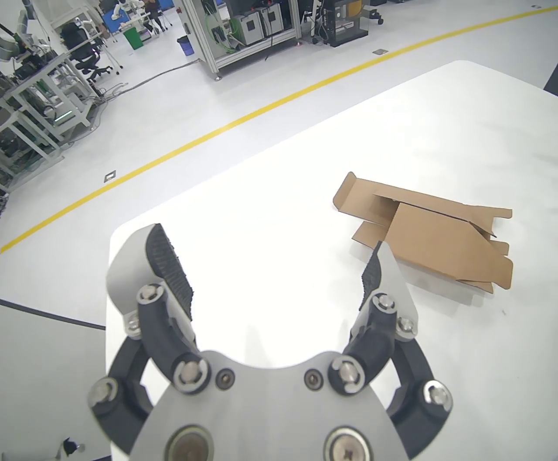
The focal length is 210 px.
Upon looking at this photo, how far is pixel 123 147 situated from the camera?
6.906 ft

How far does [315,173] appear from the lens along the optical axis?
39.7 centimetres

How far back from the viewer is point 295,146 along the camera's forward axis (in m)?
0.45

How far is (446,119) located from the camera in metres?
0.39

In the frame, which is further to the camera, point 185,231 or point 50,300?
point 50,300

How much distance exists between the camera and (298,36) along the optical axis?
8.109ft

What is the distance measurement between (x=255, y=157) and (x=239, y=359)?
0.39 m

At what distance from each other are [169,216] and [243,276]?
22.4 cm

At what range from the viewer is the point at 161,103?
2500 millimetres

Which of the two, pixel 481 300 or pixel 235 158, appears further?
pixel 235 158

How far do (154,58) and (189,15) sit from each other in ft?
8.90

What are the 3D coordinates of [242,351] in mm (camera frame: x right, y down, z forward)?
(-38, 148, 259)

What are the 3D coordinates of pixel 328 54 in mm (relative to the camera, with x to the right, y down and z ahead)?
(609, -1961, 2196)

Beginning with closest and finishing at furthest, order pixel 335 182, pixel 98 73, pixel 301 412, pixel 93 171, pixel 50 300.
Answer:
pixel 301 412
pixel 335 182
pixel 50 300
pixel 93 171
pixel 98 73

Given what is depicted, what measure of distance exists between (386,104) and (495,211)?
1.085 feet

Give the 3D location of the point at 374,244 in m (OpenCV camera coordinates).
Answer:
(0.123, 0.013, 0.249)

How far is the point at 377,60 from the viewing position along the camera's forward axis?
1916mm

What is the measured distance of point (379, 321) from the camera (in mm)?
76

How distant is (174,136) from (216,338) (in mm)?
2199

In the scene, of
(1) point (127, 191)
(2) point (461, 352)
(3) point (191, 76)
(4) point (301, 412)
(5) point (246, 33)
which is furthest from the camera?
(3) point (191, 76)

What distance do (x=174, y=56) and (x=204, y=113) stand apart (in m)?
2.69

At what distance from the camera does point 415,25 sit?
2.18m

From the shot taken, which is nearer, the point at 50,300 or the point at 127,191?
the point at 50,300
